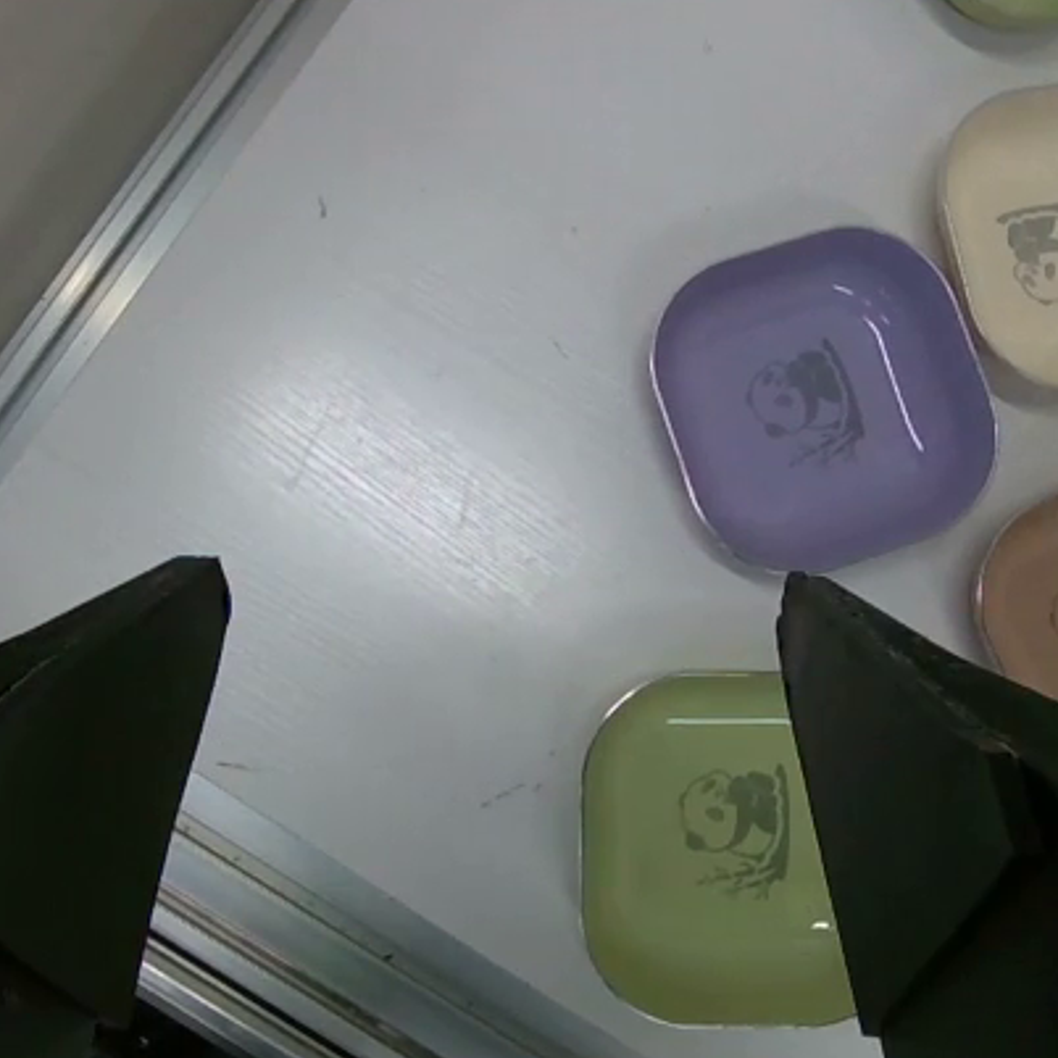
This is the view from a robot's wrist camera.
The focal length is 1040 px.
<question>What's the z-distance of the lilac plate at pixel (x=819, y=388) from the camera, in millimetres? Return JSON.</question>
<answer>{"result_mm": 483}</answer>
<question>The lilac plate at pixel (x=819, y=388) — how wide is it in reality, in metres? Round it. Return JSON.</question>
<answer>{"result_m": 0.14}</answer>
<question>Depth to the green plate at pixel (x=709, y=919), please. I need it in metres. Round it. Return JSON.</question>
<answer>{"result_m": 0.45}</answer>
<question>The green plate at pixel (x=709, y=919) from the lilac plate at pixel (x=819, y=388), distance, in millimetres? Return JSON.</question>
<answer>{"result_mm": 244}</answer>
